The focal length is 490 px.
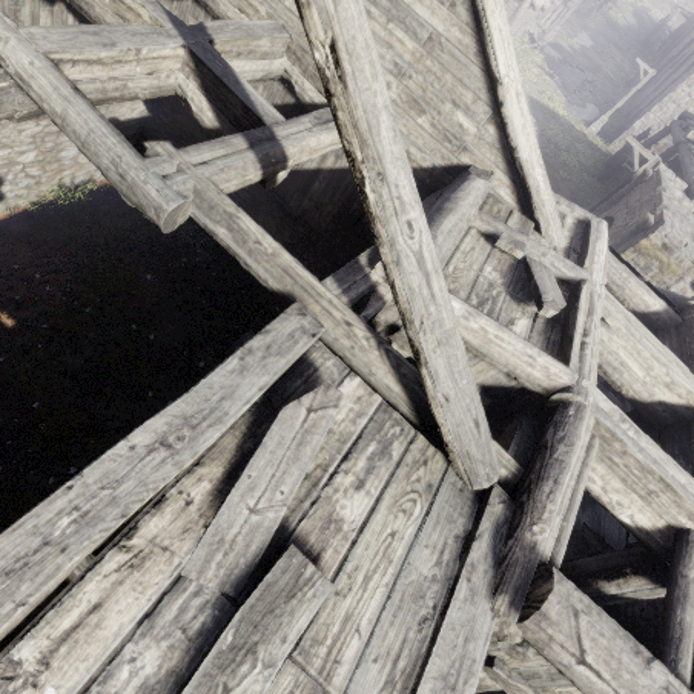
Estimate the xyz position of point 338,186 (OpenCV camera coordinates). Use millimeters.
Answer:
(-171, -3097, 9100)

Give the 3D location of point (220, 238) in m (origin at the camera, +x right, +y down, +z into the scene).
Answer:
(-1.29, -1.12, 4.89)

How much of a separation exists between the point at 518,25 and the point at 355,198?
34.2 metres

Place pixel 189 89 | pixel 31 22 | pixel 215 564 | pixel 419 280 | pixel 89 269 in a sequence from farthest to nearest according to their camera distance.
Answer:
pixel 89 269 → pixel 31 22 → pixel 189 89 → pixel 419 280 → pixel 215 564

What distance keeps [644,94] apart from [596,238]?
4382 centimetres

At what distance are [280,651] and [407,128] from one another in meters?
7.31

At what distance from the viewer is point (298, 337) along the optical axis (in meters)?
4.38

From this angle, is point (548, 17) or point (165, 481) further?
point (548, 17)

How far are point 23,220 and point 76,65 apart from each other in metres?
5.99

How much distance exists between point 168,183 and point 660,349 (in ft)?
21.9

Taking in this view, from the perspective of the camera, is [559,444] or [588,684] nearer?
[588,684]

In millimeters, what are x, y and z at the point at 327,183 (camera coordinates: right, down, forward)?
(-381, -3189, 9189)

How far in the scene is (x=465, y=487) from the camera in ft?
15.1

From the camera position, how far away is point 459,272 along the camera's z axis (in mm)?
6061

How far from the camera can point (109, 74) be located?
17.9ft

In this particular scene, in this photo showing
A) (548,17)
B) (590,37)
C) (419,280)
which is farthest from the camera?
(590,37)

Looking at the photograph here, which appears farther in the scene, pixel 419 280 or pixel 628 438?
pixel 628 438

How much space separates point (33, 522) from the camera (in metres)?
2.76

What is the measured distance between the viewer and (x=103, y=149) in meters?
4.45

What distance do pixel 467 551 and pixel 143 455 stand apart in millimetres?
2660

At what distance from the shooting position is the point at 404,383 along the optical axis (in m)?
4.78

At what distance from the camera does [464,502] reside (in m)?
4.49

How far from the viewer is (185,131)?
10354 mm
